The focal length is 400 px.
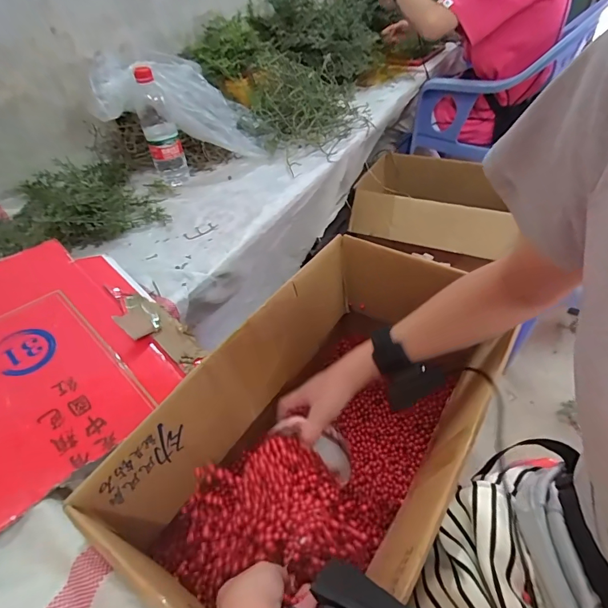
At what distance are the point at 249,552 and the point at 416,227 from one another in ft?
3.27

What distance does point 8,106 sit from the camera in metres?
0.75

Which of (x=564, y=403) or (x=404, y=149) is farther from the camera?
(x=404, y=149)

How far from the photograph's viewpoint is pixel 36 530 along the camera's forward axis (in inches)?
14.50

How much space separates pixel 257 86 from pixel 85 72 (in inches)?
14.71

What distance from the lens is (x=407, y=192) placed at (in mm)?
1168

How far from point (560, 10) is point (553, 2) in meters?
0.04

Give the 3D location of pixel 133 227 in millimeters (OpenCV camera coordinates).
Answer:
(-315, -141, 738)

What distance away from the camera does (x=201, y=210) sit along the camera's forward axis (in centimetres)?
77.4

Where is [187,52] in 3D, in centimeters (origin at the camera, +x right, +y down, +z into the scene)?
(-29.1, -63.1, 100.0)

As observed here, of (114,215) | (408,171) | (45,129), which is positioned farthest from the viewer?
(408,171)

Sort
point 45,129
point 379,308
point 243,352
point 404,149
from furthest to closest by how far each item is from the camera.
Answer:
1. point 404,149
2. point 45,129
3. point 379,308
4. point 243,352

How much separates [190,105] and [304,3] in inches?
24.72

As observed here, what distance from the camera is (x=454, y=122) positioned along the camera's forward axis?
128.4cm

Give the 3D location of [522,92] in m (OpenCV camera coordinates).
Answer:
(0.656, -0.637, 1.200)

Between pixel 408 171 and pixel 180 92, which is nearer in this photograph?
pixel 180 92

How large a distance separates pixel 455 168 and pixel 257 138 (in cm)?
64.9

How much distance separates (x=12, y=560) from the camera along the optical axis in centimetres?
35.7

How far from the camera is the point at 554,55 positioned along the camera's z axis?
105.8cm

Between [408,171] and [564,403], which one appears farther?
[408,171]

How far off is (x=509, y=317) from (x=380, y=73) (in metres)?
1.04

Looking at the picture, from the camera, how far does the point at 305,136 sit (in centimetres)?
92.6

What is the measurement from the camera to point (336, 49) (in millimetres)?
1111
